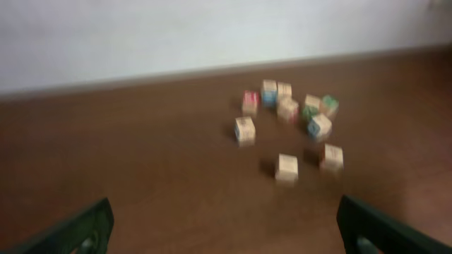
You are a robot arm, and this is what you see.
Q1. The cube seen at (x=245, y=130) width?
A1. 3.8 cm

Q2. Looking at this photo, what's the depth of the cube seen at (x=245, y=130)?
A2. 41.9 cm

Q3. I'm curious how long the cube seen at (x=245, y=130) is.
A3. 5.4 cm

